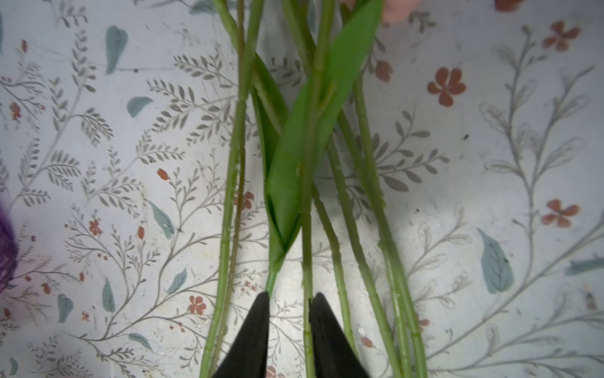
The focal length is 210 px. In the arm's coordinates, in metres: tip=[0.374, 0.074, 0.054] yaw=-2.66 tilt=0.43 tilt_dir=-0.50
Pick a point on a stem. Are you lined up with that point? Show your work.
Stem: pixel (237, 138)
Going straight down, the gripper lands at: (304, 260)
Offset right in the image ~ -0.044 m
Offset up in the image ~ 0.073 m
Image right, in the arm's axes = (cos(yaw), sin(yaw)) = (cos(-2.66), sin(-2.66)) = (-0.886, -0.463)
Image up, in the arm's axes = (-sin(yaw), cos(yaw)) = (0.463, -0.886)
Move = offset right * image right + offset up * image up = -0.044 * (-0.886, -0.463) + 0.073 * (0.463, -0.886) = (0.073, -0.044) m
Goal = tip + move = (0.374, 0.074) + (0.073, -0.044) = (0.447, 0.030) m
Length of the move = sqrt(0.073**2 + (-0.044)**2) = 0.085 m
Lined up (within 0.02 m)? 0.085 >= 0.02, so no
